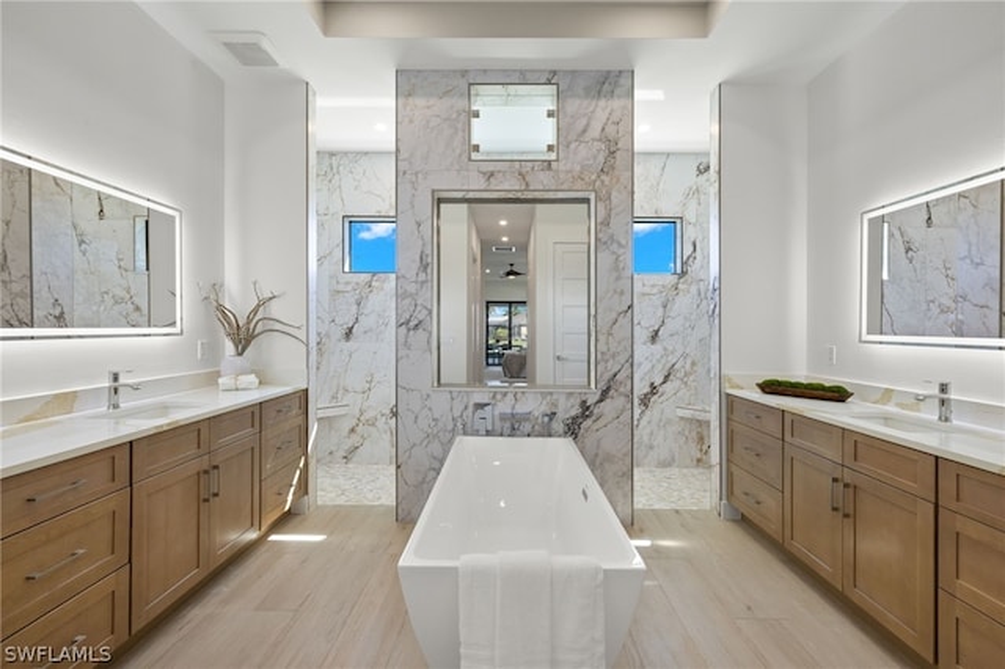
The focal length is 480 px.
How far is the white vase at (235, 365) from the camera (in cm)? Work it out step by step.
Endpoints: (220, 365), (250, 365)
Actual span ≈ 18.7 cm
Apparent span = 250 - 220 = 30 px
Depth = focal length · actual span / apparent span = 480 · 18.7 / 30 = 299.2 cm
